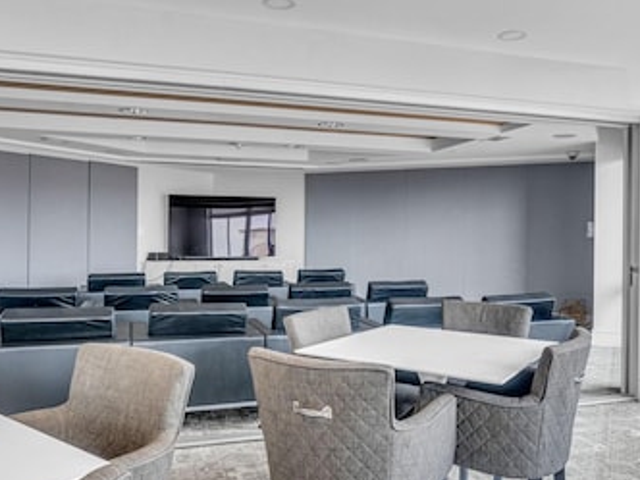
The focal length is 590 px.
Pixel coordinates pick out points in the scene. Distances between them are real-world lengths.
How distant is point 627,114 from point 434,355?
2.93 metres

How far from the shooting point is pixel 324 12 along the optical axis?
3325 millimetres

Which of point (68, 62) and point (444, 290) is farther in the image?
point (444, 290)

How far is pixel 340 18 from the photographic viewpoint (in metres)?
3.41

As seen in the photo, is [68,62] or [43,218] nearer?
[68,62]

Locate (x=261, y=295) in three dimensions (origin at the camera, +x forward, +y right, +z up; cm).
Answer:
(472, -46, -43)

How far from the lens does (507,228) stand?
8682 mm

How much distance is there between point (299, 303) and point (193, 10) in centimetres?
204

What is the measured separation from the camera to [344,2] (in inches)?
125

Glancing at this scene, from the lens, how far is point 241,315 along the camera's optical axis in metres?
3.72

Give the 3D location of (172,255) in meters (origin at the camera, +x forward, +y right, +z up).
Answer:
(9.10, -2.25, -0.22)

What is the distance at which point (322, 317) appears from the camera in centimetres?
323

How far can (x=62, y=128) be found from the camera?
5759 millimetres

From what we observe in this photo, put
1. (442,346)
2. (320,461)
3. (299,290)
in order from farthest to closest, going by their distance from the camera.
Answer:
(299,290) > (442,346) > (320,461)

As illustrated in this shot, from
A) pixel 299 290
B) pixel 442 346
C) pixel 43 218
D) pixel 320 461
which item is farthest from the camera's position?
pixel 43 218

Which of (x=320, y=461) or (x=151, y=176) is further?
(x=151, y=176)

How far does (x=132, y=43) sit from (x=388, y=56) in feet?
5.21

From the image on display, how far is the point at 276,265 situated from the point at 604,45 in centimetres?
651

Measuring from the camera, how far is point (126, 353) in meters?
2.08

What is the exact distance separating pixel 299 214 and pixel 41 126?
478 cm

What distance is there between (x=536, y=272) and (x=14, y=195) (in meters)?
7.06

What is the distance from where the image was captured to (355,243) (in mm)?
9576

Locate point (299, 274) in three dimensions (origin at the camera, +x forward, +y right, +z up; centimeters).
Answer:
(801, -27, -45)
